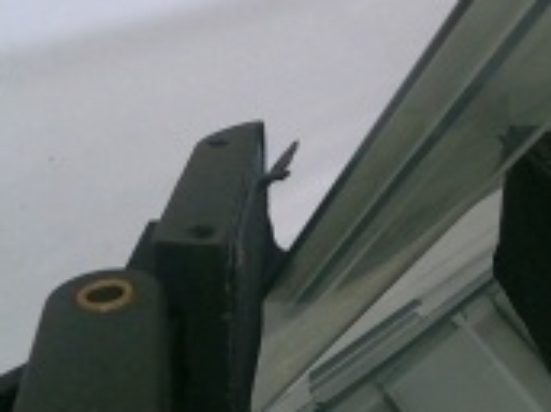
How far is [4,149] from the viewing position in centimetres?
18.9

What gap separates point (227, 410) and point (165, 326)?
0.017 m

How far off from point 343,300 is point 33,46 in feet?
0.473

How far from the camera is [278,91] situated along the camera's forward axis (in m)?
0.228

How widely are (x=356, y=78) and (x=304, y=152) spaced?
0.042 metres

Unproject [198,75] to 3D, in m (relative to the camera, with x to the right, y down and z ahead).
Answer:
(-0.024, -0.042, 0.223)

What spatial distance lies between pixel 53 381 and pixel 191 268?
0.020 metres

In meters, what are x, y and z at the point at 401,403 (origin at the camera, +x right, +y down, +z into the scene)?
(0.032, 0.049, 0.175)

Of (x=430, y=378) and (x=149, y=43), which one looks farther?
(x=149, y=43)

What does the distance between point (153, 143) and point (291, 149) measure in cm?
4.0

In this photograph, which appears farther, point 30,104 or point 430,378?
point 30,104

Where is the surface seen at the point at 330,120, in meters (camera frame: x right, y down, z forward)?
(0.018, -0.028, 0.227)

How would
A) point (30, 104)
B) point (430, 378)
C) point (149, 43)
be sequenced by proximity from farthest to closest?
point (149, 43)
point (30, 104)
point (430, 378)

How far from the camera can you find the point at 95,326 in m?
0.069

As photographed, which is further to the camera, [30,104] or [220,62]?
[220,62]

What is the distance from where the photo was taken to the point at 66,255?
0.580ft

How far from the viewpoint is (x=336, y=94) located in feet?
0.772

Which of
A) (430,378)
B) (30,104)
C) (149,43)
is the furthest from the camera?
(149,43)

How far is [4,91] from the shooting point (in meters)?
0.199

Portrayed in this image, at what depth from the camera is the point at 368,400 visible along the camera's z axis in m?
0.176

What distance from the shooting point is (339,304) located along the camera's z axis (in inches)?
4.33

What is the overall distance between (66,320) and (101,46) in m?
0.164

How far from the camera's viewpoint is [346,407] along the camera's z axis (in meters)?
0.174
